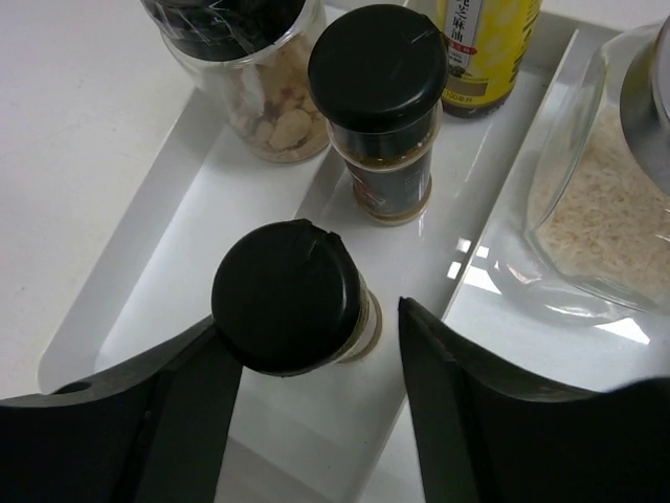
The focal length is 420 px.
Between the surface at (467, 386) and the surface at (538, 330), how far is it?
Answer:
136 millimeters.
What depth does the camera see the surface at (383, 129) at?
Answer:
119 millimeters.
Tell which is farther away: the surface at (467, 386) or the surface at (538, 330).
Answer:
The surface at (538, 330).
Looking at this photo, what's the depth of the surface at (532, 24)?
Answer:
162 millimeters.
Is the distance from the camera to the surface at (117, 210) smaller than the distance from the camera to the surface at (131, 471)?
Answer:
No.
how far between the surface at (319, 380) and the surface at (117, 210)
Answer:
157 millimeters.
